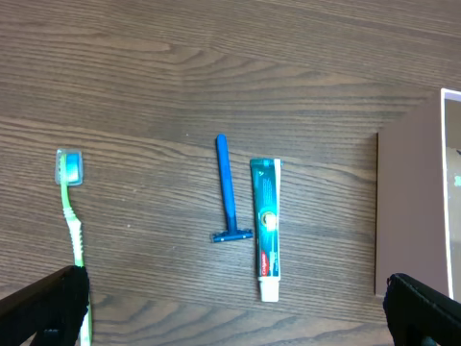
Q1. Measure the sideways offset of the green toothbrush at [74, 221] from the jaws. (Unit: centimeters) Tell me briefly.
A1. That's 15 centimetres left.

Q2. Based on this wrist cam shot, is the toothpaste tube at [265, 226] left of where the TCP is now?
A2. no

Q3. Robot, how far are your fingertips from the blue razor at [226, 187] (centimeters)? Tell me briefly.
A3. I'd put it at 23 centimetres.

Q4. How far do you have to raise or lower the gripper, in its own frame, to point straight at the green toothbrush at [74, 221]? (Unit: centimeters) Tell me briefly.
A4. Move the gripper 10 centimetres down.

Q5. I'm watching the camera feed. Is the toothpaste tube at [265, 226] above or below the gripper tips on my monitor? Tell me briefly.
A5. In the image, the toothpaste tube at [265, 226] is above the gripper tips.

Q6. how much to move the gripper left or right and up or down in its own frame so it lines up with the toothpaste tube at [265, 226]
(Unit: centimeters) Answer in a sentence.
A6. It's 3 centimetres right and 11 centimetres down in the gripper's frame.

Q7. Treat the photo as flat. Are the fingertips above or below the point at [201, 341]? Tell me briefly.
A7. In the photo, the fingertips are above the point at [201, 341].

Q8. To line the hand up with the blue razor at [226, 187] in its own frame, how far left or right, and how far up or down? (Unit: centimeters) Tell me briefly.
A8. Shift 1 centimetre left and 8 centimetres down.

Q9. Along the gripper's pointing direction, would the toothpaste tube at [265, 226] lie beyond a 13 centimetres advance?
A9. yes

